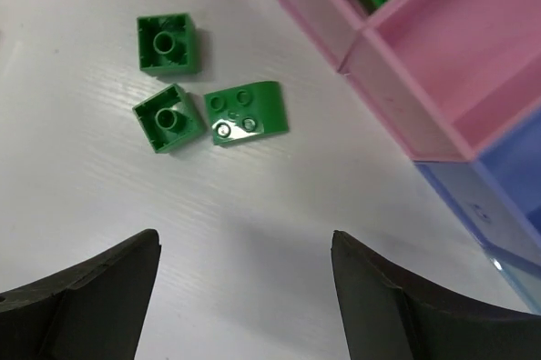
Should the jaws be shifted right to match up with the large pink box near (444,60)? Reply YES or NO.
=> YES.
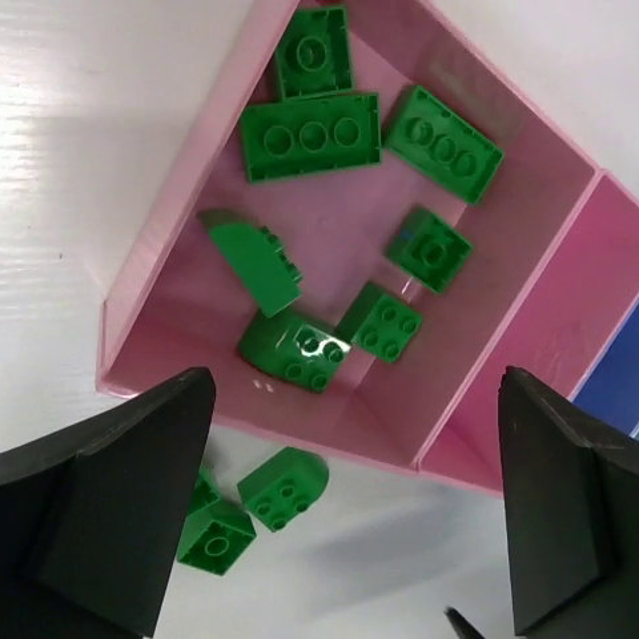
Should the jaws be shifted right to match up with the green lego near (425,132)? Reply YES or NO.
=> YES.
